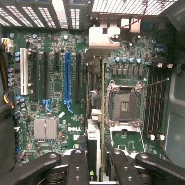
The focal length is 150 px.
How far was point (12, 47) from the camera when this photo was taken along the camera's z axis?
10.68 inches

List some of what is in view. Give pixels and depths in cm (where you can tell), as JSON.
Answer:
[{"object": "motherboard", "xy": [55, 100], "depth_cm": 29.7}, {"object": "edge-on gpu", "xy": [94, 111]}]

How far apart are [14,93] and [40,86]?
0.051 metres

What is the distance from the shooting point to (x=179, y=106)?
0.942ft

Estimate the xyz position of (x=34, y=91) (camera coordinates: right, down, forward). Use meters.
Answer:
(-0.110, -0.002, 0.286)

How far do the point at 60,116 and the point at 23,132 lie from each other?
81mm

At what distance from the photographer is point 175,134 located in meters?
0.297

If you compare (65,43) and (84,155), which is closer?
(84,155)

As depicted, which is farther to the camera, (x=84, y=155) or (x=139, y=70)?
(x=139, y=70)

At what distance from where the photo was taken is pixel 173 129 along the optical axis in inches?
11.89

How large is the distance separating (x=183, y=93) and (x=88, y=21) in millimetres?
216

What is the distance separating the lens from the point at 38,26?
267 mm

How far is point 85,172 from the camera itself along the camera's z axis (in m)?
0.083

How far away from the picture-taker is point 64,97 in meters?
0.298

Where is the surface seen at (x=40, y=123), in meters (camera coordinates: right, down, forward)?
(-0.102, 0.060, 0.292)

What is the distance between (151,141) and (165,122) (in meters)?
0.050

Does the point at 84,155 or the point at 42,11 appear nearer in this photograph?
the point at 84,155

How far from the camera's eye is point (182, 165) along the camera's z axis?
27.3 centimetres
